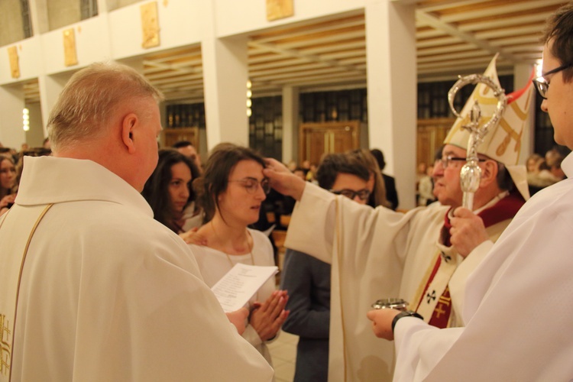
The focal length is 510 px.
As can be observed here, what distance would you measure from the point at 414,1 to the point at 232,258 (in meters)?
4.58

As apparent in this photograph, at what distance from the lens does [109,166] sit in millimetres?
1192

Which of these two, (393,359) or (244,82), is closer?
(393,359)

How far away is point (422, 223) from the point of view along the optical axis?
248 centimetres

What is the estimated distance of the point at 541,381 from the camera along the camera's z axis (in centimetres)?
108

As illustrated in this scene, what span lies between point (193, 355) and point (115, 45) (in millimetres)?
9222

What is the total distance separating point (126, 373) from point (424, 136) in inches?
536

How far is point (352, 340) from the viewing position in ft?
7.90

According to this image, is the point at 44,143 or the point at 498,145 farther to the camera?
the point at 44,143

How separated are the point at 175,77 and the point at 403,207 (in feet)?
30.8

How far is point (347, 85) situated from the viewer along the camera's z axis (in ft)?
49.7

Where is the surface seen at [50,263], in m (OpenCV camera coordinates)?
(-0.51, 0.16, 1.10)

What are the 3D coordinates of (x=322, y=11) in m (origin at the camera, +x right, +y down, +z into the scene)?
(0.45, -2.22, 6.30)

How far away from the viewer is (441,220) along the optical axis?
243 centimetres

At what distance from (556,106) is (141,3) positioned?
28.1 ft

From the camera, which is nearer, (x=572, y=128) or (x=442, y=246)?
(x=572, y=128)

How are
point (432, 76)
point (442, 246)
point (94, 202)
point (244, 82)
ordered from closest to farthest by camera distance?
point (94, 202) < point (442, 246) < point (244, 82) < point (432, 76)

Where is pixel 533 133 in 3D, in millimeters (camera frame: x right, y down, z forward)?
(5762, -1345, 11922)

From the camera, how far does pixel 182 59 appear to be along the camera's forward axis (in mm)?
10812

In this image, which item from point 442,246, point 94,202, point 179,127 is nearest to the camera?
point 94,202

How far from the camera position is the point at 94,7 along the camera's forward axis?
10227 millimetres

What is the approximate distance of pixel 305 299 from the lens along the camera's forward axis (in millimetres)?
2461

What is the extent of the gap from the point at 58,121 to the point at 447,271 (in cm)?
166
